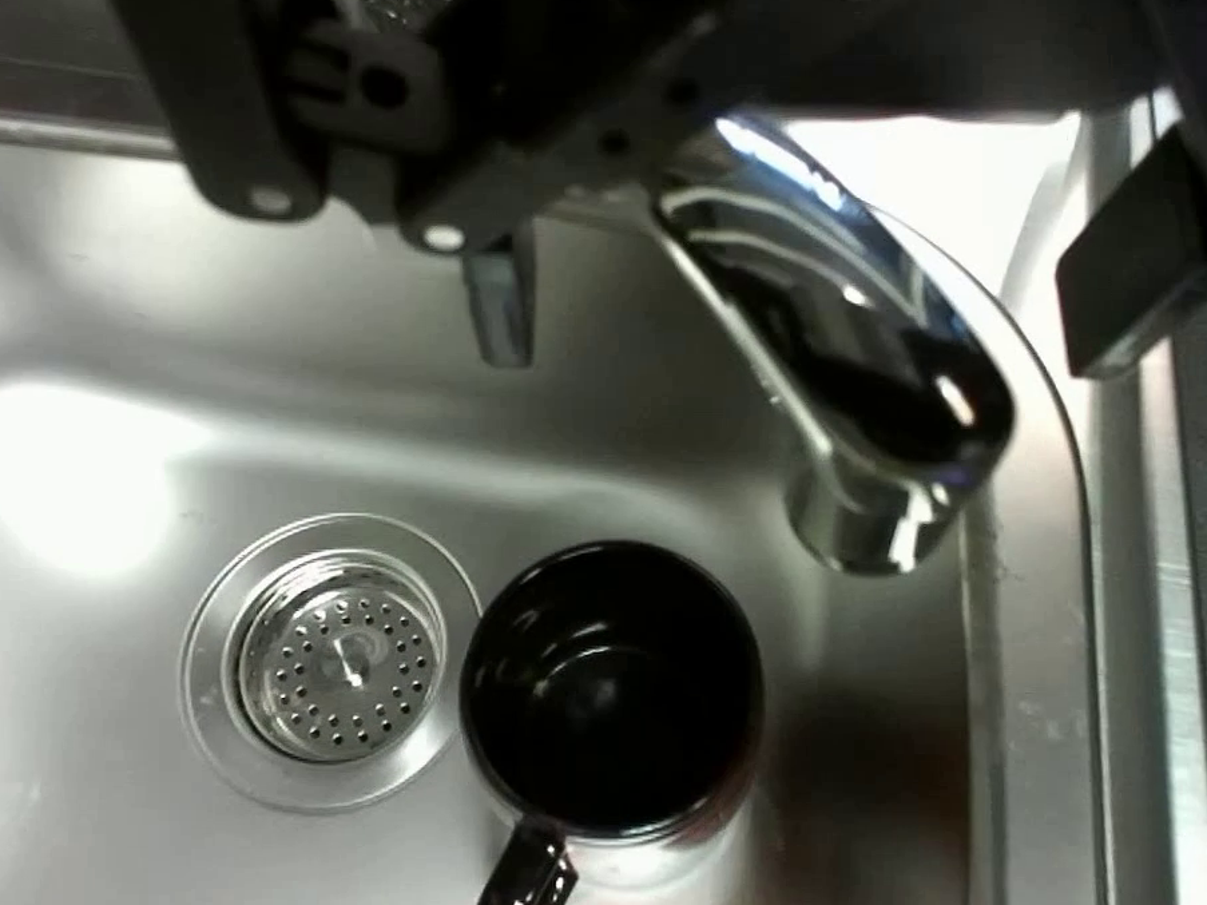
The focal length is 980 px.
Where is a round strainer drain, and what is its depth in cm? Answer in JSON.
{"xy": [336, 654], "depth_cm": 37.0}
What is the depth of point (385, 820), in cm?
35.0
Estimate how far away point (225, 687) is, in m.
0.364
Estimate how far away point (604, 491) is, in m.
0.390
